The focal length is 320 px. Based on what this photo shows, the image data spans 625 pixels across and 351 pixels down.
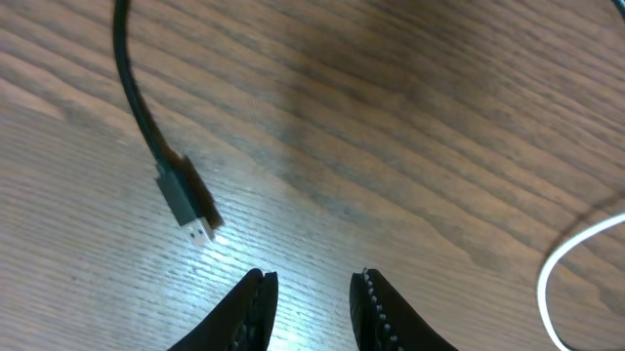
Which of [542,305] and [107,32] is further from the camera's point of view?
[542,305]

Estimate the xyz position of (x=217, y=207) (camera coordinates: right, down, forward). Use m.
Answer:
(-0.050, 0.016, 0.163)

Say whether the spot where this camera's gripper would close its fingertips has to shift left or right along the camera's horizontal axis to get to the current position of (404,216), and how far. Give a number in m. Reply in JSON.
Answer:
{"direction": "right", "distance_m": 0.049}

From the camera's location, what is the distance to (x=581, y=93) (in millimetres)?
161

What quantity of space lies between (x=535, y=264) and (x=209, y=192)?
18.2cm

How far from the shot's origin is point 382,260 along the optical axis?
172 millimetres

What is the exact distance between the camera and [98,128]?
0.155 meters

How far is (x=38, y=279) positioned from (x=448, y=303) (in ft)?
0.729

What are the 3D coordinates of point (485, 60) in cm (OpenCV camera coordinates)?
(8.5, -5.8, 15.7)

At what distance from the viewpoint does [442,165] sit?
0.165m

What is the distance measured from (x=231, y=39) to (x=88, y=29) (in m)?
0.067

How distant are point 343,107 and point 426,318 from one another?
126mm

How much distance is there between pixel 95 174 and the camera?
0.158 meters

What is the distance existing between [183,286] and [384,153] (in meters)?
0.128

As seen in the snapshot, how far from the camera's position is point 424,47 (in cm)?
15.5

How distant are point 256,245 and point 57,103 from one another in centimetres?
11.9

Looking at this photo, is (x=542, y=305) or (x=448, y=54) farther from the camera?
(x=542, y=305)

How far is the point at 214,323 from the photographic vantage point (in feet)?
0.207

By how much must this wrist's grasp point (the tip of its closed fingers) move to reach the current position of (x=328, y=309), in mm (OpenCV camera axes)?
(9, 40, 80)

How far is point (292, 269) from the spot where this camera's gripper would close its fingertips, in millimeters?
78

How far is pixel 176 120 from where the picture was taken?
0.156 metres

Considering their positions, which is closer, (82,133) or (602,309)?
(82,133)

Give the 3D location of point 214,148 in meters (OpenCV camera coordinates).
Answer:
(-0.050, -0.014, 0.159)

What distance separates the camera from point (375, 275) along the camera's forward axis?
0.087m

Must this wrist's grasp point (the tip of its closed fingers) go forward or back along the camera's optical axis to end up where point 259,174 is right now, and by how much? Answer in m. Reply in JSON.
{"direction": "forward", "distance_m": 0.066}
